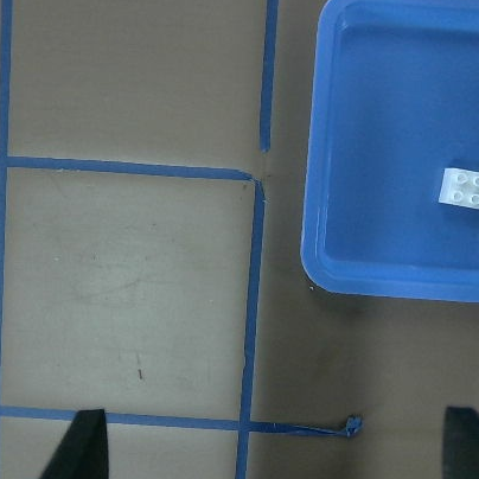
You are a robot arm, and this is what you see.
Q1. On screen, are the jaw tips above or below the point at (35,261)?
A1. The jaw tips appear below the point at (35,261) in the shot.

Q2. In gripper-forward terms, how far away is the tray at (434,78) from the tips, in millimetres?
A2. I'd say 360 mm.

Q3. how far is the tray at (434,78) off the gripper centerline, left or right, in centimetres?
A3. Looks like 16.6 cm right.

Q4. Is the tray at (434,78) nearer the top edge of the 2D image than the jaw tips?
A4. Yes.

